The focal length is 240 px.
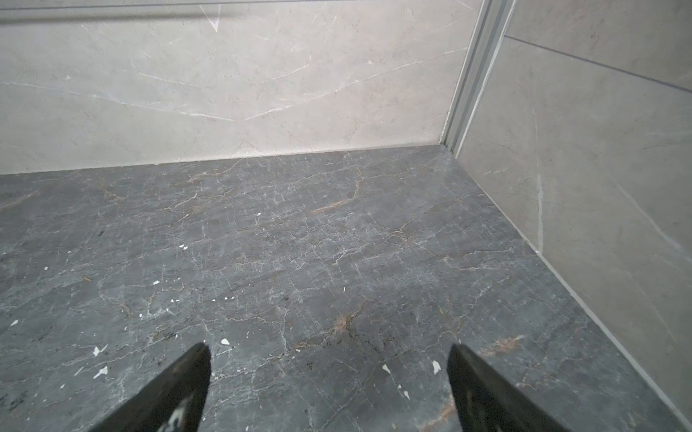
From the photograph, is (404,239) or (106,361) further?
(404,239)

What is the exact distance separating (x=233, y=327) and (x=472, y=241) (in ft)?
1.050

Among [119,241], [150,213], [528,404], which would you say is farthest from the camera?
[150,213]

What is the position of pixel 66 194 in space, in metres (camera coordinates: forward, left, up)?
(0.415, 0.451, 0.035)

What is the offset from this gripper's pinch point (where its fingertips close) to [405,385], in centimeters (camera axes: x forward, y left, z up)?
(12.7, -6.9, -9.4)

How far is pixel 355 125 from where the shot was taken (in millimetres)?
507

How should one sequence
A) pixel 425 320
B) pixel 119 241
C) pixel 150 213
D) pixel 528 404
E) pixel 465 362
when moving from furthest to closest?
pixel 150 213, pixel 119 241, pixel 425 320, pixel 465 362, pixel 528 404

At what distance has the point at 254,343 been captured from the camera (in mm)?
247

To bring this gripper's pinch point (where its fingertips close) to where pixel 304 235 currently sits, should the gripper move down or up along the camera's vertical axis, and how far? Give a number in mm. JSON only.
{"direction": "up", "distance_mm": 24}

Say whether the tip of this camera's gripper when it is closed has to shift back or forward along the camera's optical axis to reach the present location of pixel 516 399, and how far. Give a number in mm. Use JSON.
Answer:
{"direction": "back", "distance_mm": 32}

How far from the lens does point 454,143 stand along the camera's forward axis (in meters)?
0.538

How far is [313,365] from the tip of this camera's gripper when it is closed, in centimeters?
16.3

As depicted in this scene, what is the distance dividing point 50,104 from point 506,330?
2.450 ft

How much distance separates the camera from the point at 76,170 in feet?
1.524

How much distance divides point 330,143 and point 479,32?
31.8cm

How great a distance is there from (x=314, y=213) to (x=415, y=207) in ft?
0.526

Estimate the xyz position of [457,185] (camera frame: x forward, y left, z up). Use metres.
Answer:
(0.421, -0.221, 0.049)

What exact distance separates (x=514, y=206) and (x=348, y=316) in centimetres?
35.6

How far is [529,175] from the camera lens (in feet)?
1.270

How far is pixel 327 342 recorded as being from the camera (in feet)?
0.811

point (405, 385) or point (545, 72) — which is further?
point (545, 72)

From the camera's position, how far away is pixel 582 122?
1.018ft

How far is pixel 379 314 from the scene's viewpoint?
26.6 cm

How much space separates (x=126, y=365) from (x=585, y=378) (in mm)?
432

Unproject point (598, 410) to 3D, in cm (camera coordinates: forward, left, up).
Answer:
(20.7, -22.9, -15.5)

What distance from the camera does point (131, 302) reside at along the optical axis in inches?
10.97
